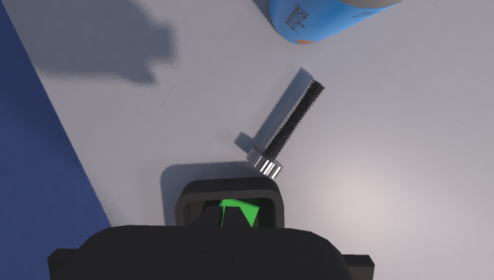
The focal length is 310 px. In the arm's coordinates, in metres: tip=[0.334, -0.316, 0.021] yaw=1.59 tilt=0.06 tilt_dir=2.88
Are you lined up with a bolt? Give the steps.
Bolt: pixel (270, 154)
Spot straight below the gripper: (232, 154)
Gap right in the image ≈ 0.029 m
Gap up in the image ≈ 0.004 m
Image right, in the arm's axes = (cos(yaw), sin(yaw)) = (cos(1.59), sin(1.59)) = (-0.019, 1.000)
Image up, in the arm's axes = (-sin(yaw), cos(yaw)) = (-1.000, -0.019)
Move = gap right × image right + gap up × image up = 0.029 × (-0.019, 1.000) + 0.004 × (-1.000, -0.019) = (-0.005, 0.029) m
Target = tip + move = (0.334, -0.316) + (-0.005, 0.029) = (0.329, -0.287) m
Length of the move = √((-0.005)² + 0.029²) = 0.029 m
Lined up (within 0.02 m)? 0.029 ≥ 0.02, so no
